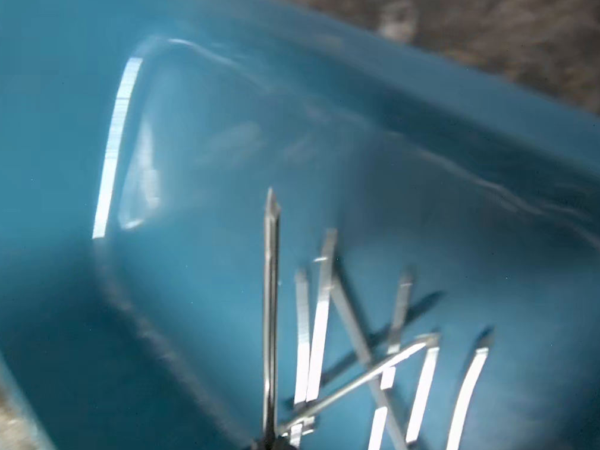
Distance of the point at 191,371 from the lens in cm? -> 18.6 centimetres.
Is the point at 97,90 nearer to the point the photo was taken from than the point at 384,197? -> No.
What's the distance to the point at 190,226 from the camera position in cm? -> 17.8 centimetres.
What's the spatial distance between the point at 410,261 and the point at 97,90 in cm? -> 14.9 centimetres.
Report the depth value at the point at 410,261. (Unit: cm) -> 12.9 centimetres.
